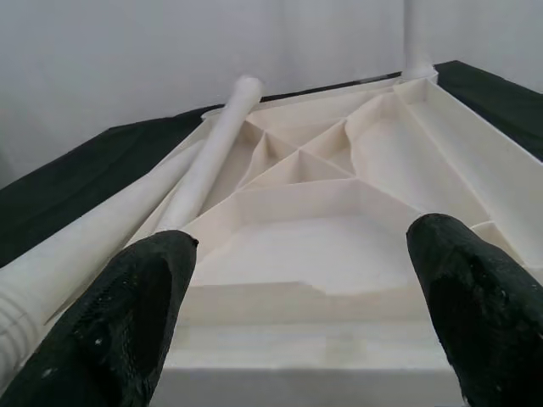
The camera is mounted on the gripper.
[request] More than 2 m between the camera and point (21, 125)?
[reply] No.
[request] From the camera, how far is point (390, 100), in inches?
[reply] 16.2 in.
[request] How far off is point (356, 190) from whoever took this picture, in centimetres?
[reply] 24.0 cm.
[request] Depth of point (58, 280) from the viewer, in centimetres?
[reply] 19.1 cm.
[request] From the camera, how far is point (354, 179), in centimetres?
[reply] 24.0 cm.
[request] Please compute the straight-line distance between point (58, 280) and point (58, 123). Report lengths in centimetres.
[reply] 81.7 cm.
